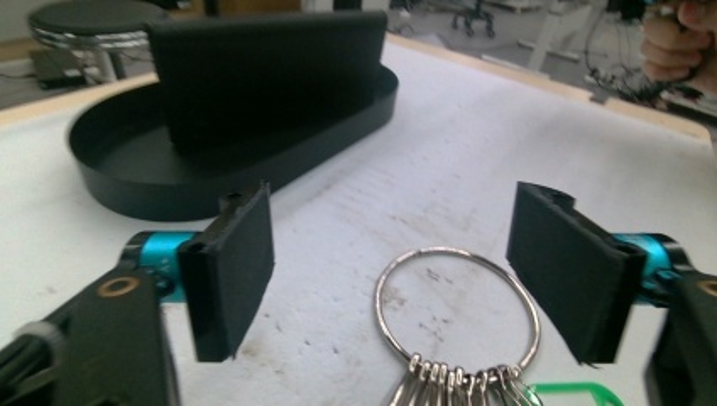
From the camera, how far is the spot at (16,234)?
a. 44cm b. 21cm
b
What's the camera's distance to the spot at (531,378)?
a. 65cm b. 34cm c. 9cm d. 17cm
d
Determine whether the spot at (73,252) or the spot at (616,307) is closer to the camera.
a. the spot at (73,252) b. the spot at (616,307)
b
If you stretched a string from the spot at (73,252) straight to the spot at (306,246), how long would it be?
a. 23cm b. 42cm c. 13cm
c
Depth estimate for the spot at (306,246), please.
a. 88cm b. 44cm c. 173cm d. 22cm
d
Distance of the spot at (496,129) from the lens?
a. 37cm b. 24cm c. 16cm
a
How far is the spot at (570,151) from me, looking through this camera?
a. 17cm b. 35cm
b
